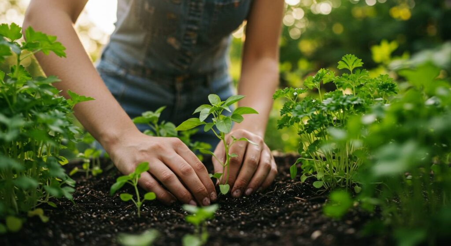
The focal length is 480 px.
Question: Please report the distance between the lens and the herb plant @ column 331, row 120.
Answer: 69.5 centimetres

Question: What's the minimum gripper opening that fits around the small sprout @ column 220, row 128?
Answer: 12.3 centimetres

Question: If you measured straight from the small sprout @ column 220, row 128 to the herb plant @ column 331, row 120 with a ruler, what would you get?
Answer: 16.1 centimetres

